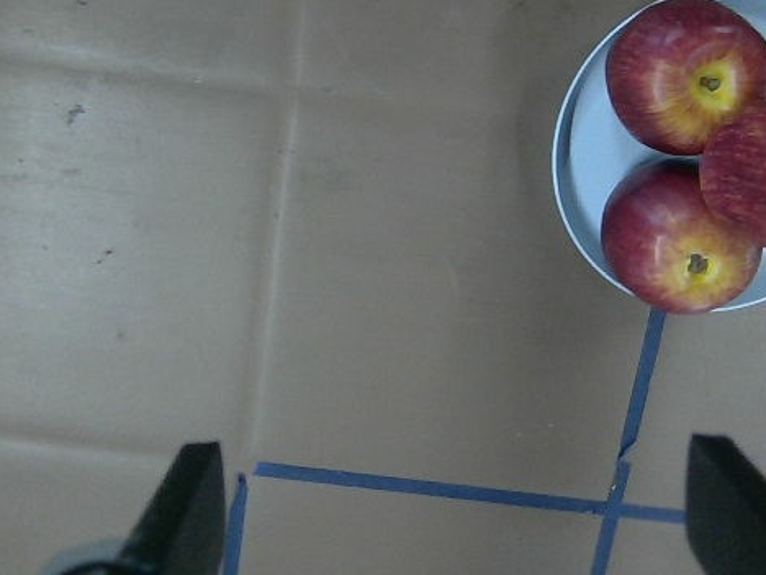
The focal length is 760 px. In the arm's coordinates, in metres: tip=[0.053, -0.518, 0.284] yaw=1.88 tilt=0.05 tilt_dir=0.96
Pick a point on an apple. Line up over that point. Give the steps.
Apple: at (688, 63)
Where the gripper would land: (405, 214)
Error right in the picture: about 0.131 m
Error up in the picture: about 0.083 m
Picture right, in the arm's axes = (cos(yaw), sin(yaw)) = (cos(1.88), sin(1.88)) = (-0.304, 0.953)
Picture up, in the arm's axes = (-sin(yaw), cos(yaw)) = (-0.953, -0.304)
Move = error right * picture right + error up * picture up = 0.131 * (-0.304, 0.953) + 0.083 * (-0.953, -0.304) = (-0.119, 0.100) m
Target = tip + move = (0.053, -0.518) + (-0.119, 0.100) = (-0.066, -0.418) m
Distance to move = sqrt((-0.119)^2 + 0.100^2) = 0.155 m
Lined up before the move (within 0.02 m)? 0.155 >= 0.02, so no
